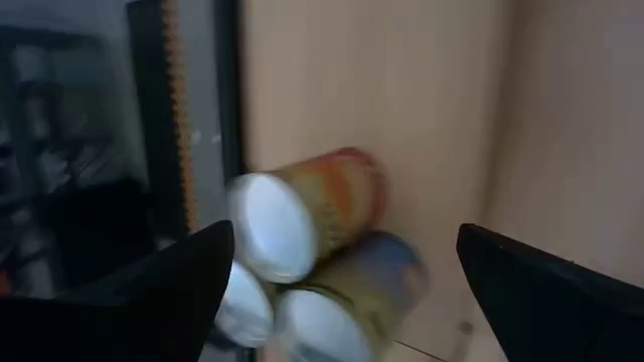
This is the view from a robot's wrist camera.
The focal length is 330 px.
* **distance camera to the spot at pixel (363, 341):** 16.3 cm
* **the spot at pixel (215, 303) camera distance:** 9.1 cm
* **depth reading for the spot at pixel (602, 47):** 19.1 cm
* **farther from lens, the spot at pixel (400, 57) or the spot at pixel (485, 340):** the spot at pixel (485, 340)
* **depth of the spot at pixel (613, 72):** 19.1 cm
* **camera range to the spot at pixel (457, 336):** 23.7 cm
